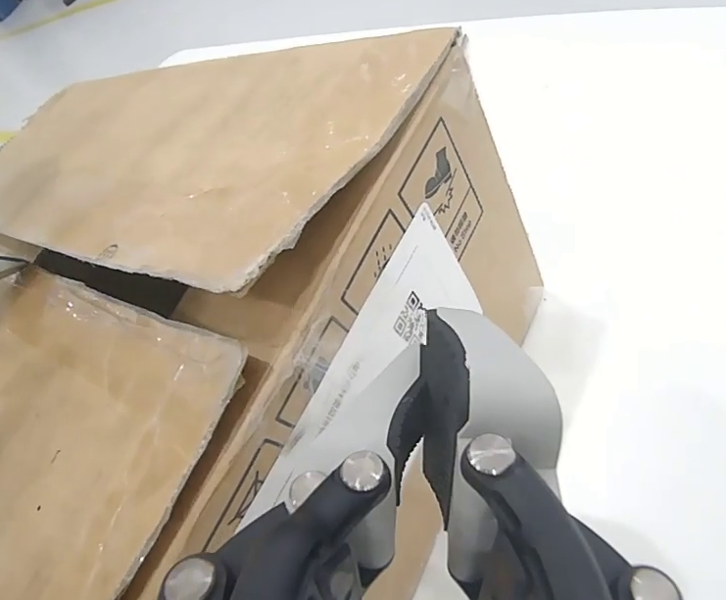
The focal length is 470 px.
**Question:** Is the gap between the camera and pixel (43, 353) smaller than 99 millimetres? (Y/N)
**Answer:** N

**Question:** How far from pixel (62, 65) is pixel (473, 100)? (in mm) Number only.
**Answer:** 4213

**Question:** distance from camera to pixel (473, 100)? (in mm) Number only.
**Answer:** 177

